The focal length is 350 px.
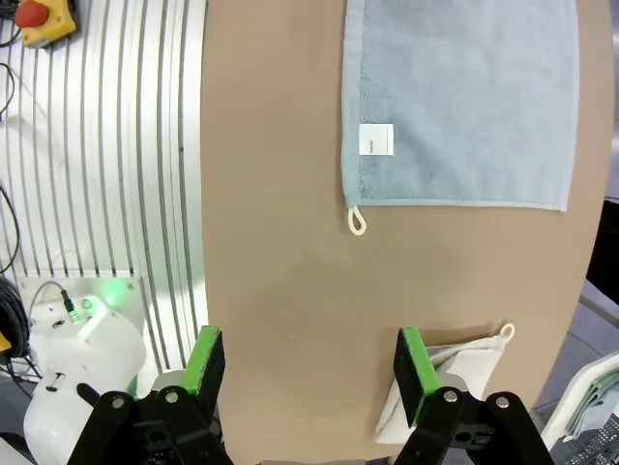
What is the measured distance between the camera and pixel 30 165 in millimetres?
396

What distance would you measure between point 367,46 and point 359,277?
0.245 meters

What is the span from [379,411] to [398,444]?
0.106 m

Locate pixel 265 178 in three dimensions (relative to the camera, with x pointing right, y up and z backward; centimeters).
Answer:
(-4.4, 6.0, -33.4)

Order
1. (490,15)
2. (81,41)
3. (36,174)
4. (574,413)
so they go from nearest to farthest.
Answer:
1. (490,15)
2. (81,41)
3. (36,174)
4. (574,413)

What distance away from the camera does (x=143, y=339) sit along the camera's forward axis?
50.2 cm

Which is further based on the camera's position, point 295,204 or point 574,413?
point 574,413

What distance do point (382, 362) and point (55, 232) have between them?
20.21 inches

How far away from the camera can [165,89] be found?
0.407 meters

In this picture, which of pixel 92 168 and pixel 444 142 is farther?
pixel 92 168

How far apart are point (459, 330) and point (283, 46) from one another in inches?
16.12

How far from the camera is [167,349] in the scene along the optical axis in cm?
52.6

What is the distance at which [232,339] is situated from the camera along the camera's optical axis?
0.384 meters

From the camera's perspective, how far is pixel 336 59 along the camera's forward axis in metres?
0.308

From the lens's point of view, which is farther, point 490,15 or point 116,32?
point 116,32

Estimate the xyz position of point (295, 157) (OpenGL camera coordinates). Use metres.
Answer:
(-0.015, 0.080, -0.332)

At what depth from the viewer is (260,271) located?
36.4 centimetres

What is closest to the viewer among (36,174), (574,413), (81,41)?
(81,41)

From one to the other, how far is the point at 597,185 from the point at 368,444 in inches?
21.66

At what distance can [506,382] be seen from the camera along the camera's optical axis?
0.505 m

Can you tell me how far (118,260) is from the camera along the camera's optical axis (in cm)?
46.7

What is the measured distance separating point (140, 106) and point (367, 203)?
32.3cm

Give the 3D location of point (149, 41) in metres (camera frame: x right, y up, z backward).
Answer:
(-0.216, 0.266, -0.380)
